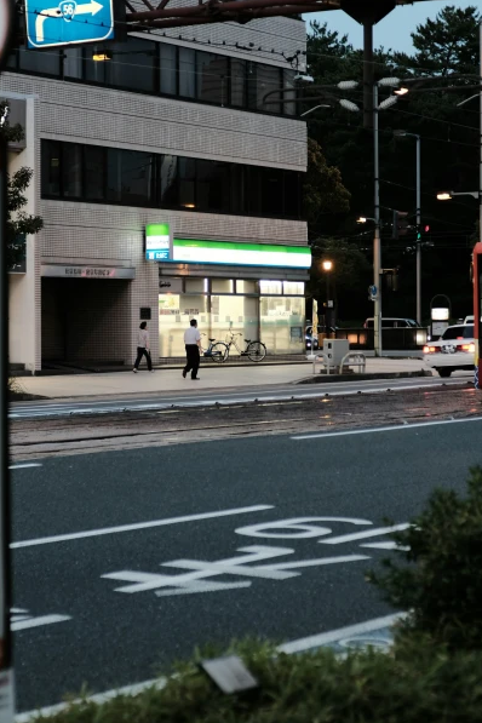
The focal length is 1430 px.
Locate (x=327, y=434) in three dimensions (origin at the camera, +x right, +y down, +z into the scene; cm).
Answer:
(112, 94, 1842)

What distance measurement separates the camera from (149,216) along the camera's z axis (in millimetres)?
43493

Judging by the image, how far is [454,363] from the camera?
40608mm

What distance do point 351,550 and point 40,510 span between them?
2.98 meters

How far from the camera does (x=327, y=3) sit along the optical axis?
22622 mm

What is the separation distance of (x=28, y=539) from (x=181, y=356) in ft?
115

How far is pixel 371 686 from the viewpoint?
13.5 ft

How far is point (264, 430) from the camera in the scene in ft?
63.5

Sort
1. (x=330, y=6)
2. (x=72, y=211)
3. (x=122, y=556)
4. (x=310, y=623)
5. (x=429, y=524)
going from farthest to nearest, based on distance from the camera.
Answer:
(x=72, y=211), (x=330, y=6), (x=122, y=556), (x=310, y=623), (x=429, y=524)

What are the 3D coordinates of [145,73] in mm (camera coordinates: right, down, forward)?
(-2890, -8764, 43196)

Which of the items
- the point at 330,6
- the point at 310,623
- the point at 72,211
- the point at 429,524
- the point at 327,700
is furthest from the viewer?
the point at 72,211

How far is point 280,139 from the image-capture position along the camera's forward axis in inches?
1913

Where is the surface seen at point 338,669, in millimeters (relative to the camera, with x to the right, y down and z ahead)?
(293, 924, 4306)

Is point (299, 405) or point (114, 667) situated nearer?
point (114, 667)

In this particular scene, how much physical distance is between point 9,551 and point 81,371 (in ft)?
123

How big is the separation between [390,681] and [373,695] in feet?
0.38

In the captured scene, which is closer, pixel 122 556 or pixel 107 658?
pixel 107 658

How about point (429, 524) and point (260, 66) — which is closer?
point (429, 524)

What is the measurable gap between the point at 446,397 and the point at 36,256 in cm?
1555

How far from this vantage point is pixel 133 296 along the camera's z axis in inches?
1686

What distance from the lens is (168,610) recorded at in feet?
24.2

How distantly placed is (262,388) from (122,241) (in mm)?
10564

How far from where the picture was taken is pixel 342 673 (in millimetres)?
4243
